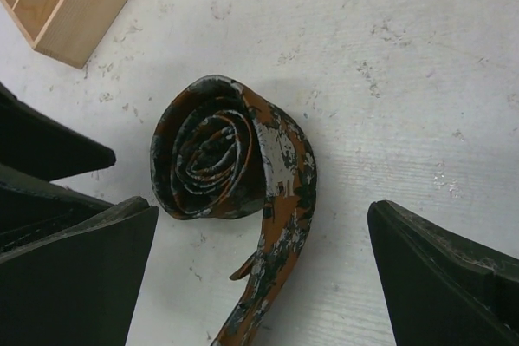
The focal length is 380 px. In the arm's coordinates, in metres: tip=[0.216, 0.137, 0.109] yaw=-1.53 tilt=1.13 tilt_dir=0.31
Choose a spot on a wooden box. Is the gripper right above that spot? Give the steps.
Wooden box: pixel (77, 3)
Spot straight below the gripper: (345, 214)
Gap right in the image ≈ -0.250 m
Gap up in the image ≈ 0.208 m
Image right, in the arm's axes = (cos(yaw), sin(yaw)) = (cos(-1.53), sin(-1.53)) = (0.041, -0.999)
Image up, in the arm's axes = (-sin(yaw), cos(yaw)) = (0.999, 0.041)
Move = gap right × image right + gap up × image up = -0.250 × (0.041, -0.999) + 0.208 × (0.999, 0.041) = (0.198, 0.258) m
Goal = tip + move = (0.216, 0.137) + (0.198, 0.258) = (0.414, 0.395) m
Distance to move = √(0.198² + 0.258²) = 0.325 m
Lined up (within 0.02 m)? 0.325 ≥ 0.02, so no
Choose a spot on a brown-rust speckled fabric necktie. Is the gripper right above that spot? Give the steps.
Brown-rust speckled fabric necktie: pixel (230, 143)
Spot straight below the gripper: (345, 214)
Gap right in the image ≈ -0.070 m
Gap up in the image ≈ 0.049 m
Image right, in the arm's axes = (cos(yaw), sin(yaw)) = (cos(-1.53), sin(-1.53)) = (0.041, -0.999)
Image up, in the arm's axes = (-sin(yaw), cos(yaw)) = (0.999, 0.041)
Move = gap right × image right + gap up × image up = -0.070 × (0.041, -0.999) + 0.049 × (0.999, 0.041) = (0.046, 0.072) m
Goal = tip + move = (0.216, 0.137) + (0.046, 0.072) = (0.262, 0.209) m
Distance to move = √(0.046² + 0.072²) = 0.085 m
Lined up (within 0.02 m)? 0.085 ≥ 0.02, so no
